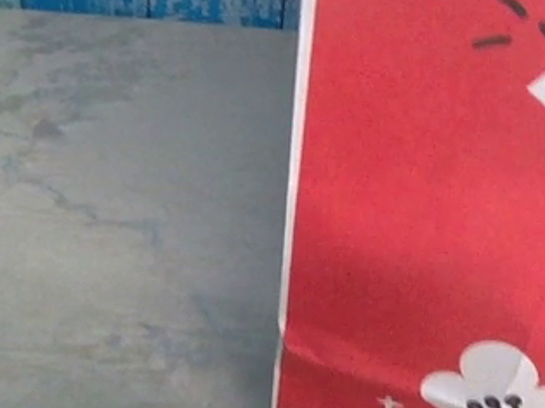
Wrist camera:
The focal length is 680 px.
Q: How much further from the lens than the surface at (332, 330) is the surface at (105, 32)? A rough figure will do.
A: 28 cm.
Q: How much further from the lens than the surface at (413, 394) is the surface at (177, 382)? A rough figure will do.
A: 6 cm.
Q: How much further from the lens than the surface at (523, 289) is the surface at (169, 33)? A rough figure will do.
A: 31 cm.
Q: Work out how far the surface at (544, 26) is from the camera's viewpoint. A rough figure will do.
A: 11 cm.
